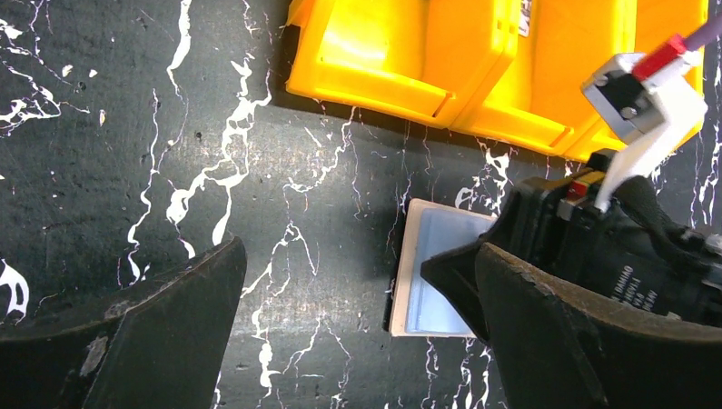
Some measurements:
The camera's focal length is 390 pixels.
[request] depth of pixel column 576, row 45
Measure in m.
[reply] 0.324
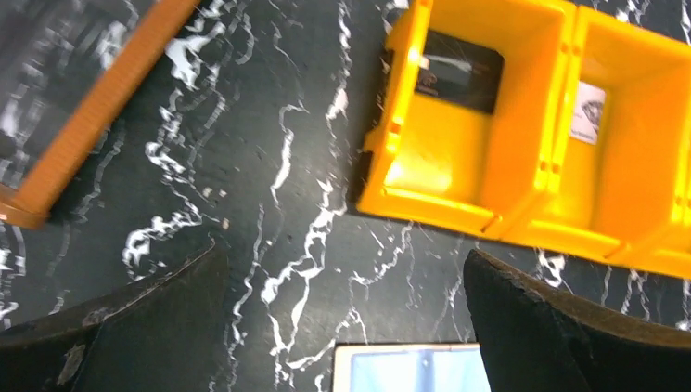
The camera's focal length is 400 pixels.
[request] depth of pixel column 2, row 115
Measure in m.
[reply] 0.289
